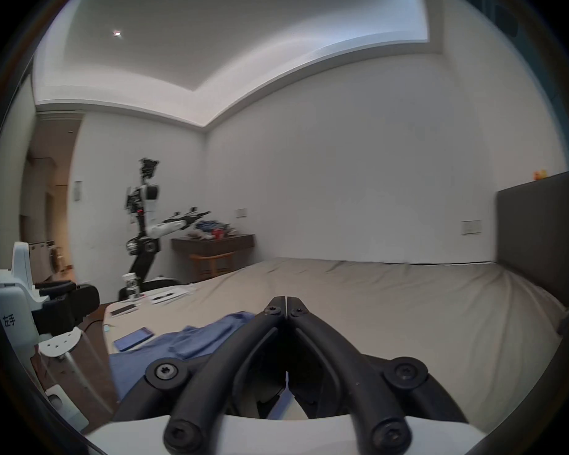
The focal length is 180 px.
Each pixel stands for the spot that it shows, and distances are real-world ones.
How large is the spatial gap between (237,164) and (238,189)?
0.319 metres

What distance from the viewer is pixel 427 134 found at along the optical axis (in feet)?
2.908

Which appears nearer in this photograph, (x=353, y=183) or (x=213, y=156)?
(x=353, y=183)

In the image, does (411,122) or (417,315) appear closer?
(417,315)

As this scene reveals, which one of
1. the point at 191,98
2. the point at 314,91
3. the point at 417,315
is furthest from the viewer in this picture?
the point at 191,98

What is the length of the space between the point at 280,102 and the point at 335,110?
0.669 meters

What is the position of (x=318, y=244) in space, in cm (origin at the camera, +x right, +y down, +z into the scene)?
(29.0, 14.5, 145.8)

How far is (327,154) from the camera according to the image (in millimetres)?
1358

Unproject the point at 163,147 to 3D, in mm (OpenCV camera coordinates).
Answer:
(-1610, -1056, 1796)

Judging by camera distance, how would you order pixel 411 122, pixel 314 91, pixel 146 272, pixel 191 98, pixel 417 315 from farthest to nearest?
pixel 191 98
pixel 314 91
pixel 146 272
pixel 411 122
pixel 417 315

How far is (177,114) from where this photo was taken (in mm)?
1812

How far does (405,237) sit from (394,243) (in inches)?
3.80

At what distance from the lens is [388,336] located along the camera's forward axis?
0.415 m

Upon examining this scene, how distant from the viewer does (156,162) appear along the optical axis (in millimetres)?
1274

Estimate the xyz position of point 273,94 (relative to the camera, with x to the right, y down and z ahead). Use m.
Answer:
(-0.129, -1.520, 1.622)

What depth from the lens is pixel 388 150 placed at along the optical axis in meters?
1.082

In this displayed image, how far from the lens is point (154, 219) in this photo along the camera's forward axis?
111.2cm

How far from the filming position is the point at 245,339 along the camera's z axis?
0.066m

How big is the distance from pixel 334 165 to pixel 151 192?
1.475m

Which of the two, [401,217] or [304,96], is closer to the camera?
[401,217]

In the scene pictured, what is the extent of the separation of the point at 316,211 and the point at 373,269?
0.657 meters

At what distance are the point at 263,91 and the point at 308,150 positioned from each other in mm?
988

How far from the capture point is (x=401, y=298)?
637 millimetres
